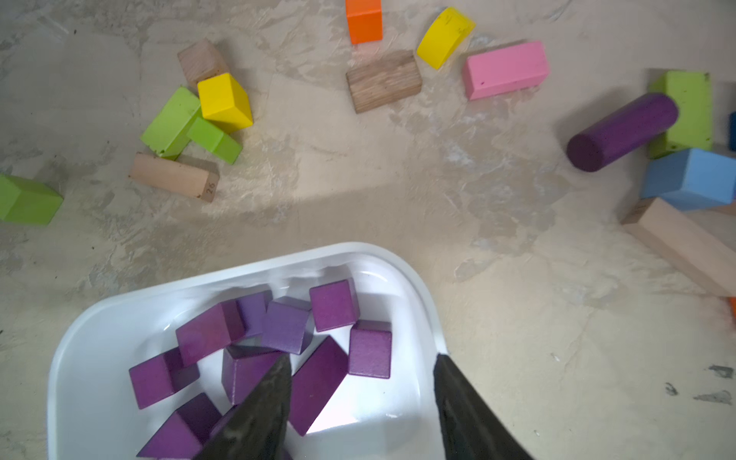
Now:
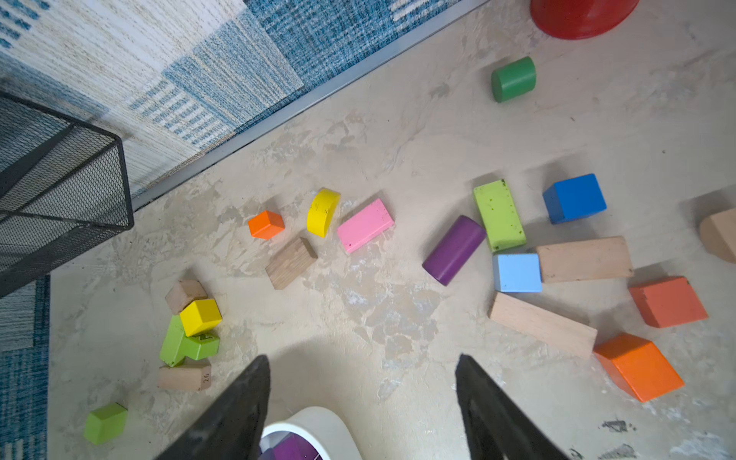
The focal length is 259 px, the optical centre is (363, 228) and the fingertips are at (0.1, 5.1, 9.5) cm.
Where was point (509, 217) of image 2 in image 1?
[700, 118]
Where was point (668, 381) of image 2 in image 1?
out of view
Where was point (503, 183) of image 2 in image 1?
[705, 77]
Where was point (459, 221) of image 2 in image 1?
[655, 96]
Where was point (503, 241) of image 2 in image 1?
[683, 142]
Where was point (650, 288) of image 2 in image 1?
out of view
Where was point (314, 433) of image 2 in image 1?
[403, 271]
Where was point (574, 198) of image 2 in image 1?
out of view
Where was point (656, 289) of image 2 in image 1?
out of view
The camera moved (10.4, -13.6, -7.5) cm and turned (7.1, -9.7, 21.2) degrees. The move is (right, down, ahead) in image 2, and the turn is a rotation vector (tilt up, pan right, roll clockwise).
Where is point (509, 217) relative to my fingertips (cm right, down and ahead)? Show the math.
In image 1: (700, 118)
Lens distortion: small
Corrected for the turn = (700, 118) rotated by (-7.1, 9.7, -21.2) degrees = (735, -9)
Parallax in x = 735 - 509 = 226 px
Pixels from centre = 735 - 363 = 372 px
Depth = (focal length * move right - pixels from centre * move ahead) / parallax = (259 * 10.4 - 372 * (-7.5)) / 226 = (2693.6 - (-2790)) / 226 = 5483.6 / 226 = 24.3 cm
Right of the camera = (x - centre x) * depth / focal length = (509 - 363) * 24.3 / 259 = 13.7 cm
Down from the camera = (y - centre y) * depth / focal length = (217 - 228) * 24.3 / 259 = -1.0 cm
From the fingertips = (right, down, depth) - fingertips = (13.7, -1.0, 24.3) - (0.1, 5.1, 9.5) = (13.6, -6.1, 14.8) cm
Between the fingers? no
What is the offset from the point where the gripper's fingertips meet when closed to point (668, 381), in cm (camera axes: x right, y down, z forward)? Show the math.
In image 1: out of view, so can't triangulate
Depth by eye ≈ 17.7 cm
Right of the camera ≈ 20.9 cm
Down from the camera ≈ 9.8 cm
From the fingertips = (right, down, depth) - fingertips = (20.9, 9.8, 17.7) - (0.1, 5.1, 9.5) = (20.8, 4.7, 8.2) cm
Between the fingers? no
